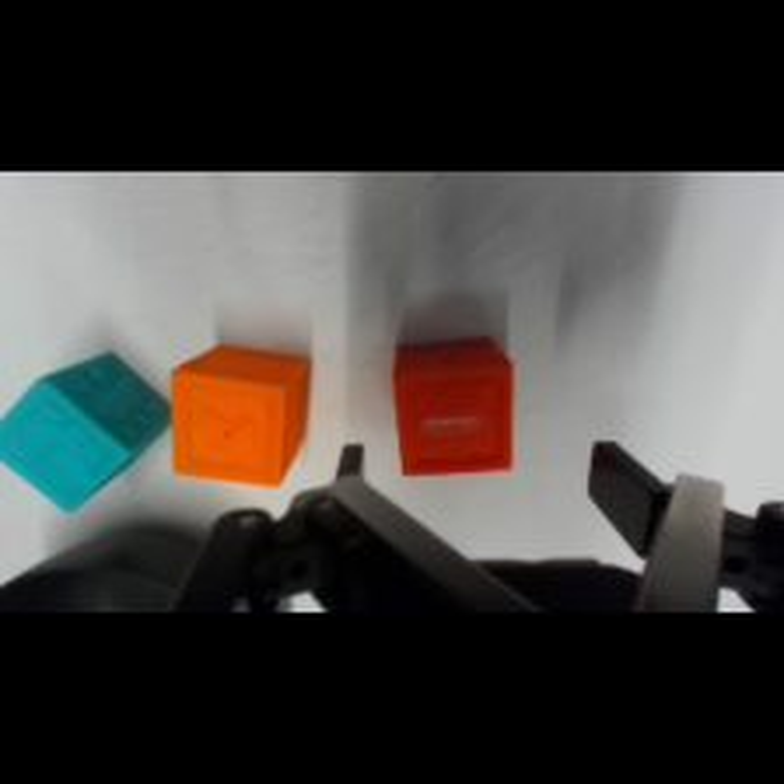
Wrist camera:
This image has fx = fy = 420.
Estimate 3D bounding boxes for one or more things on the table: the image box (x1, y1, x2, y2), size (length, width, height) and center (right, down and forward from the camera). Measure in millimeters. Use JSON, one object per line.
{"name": "orange cube", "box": [396, 340, 514, 476], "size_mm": [56, 53, 51], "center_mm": [30, 4, 219]}
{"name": "orange cube", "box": [172, 346, 312, 486], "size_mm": [60, 57, 49], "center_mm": [-76, 10, 228]}

